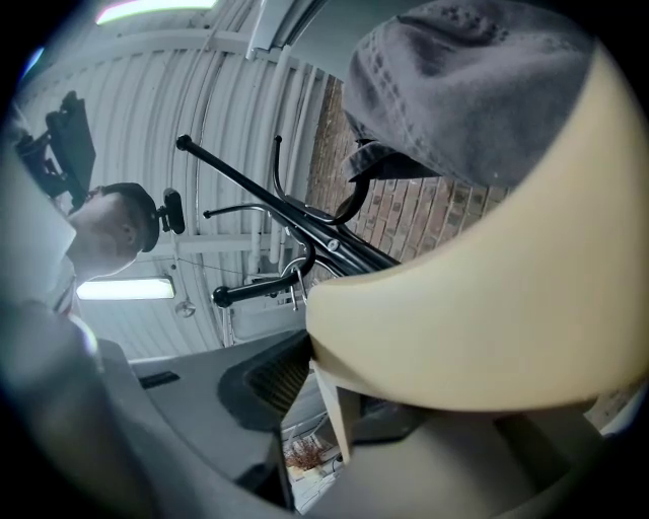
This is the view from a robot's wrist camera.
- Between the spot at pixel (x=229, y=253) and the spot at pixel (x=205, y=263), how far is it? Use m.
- About 0.296 meters apart.
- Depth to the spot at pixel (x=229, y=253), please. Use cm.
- 157.0 centimeters, roughly.
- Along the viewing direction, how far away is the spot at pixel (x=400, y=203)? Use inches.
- Approximately 23.5 inches.
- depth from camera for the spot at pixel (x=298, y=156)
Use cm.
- 117.6 centimeters.
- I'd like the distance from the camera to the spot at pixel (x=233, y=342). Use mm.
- It's 527 millimeters away.
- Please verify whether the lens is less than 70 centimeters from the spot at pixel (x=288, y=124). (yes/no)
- No
